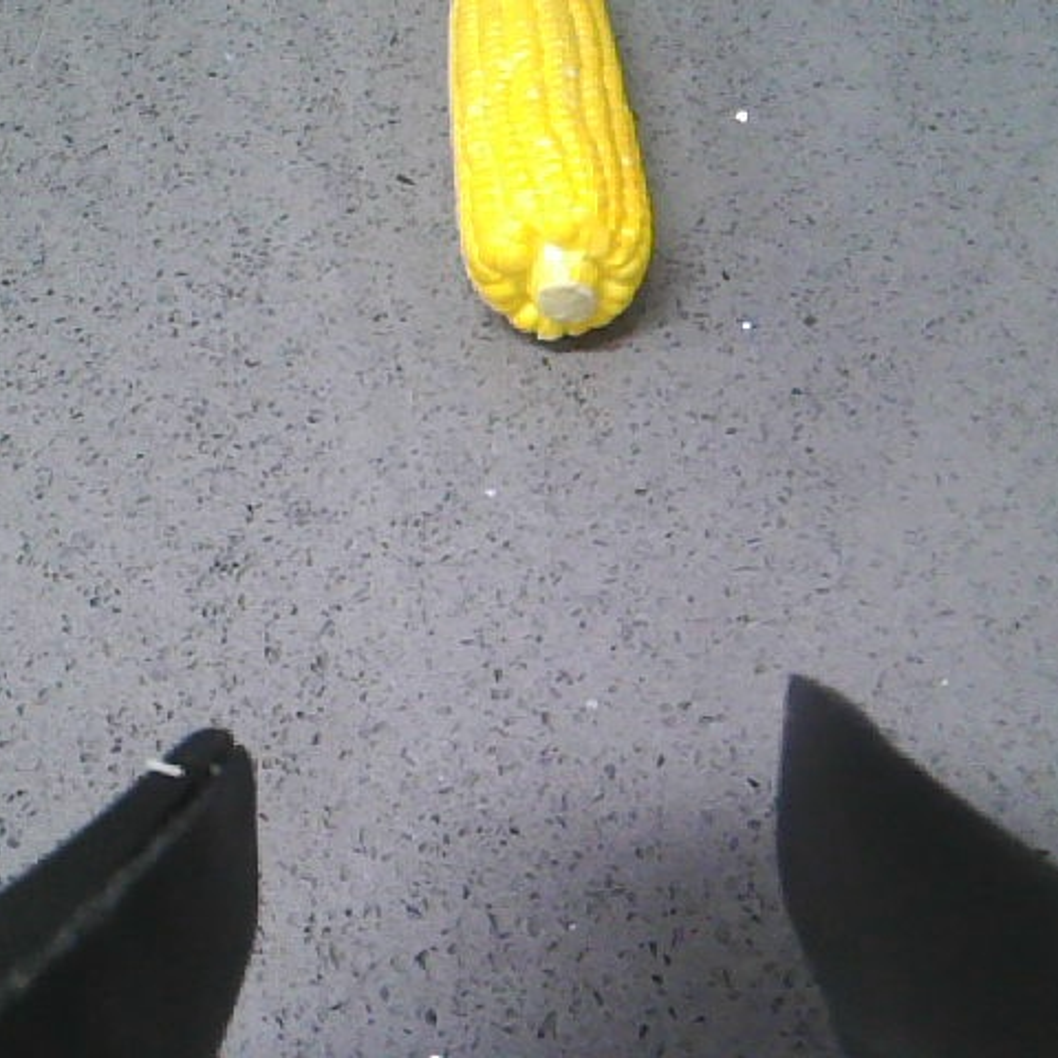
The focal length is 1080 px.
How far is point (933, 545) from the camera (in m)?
0.27
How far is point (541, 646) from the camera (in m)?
0.25
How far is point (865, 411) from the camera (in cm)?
28.5
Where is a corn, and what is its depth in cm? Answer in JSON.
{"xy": [549, 177], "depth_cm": 26.6}
